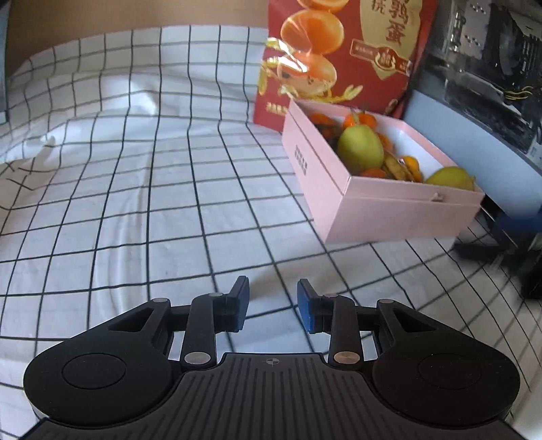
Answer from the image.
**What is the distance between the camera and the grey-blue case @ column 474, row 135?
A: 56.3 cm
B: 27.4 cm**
B

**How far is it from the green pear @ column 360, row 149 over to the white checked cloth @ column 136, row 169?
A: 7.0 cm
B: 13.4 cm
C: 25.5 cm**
C

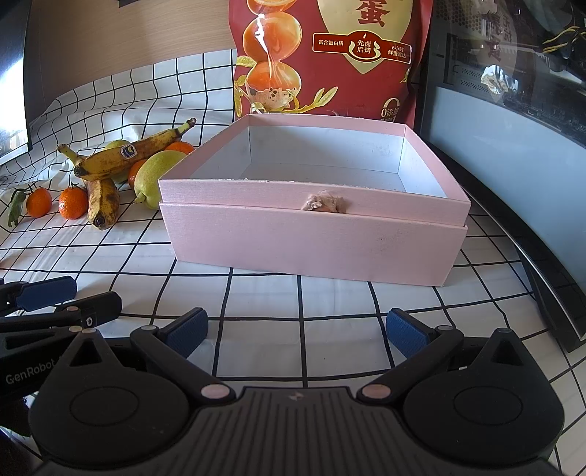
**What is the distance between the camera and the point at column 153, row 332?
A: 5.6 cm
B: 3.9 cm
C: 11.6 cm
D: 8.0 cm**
D

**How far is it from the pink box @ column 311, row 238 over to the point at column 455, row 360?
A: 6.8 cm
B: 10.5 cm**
B

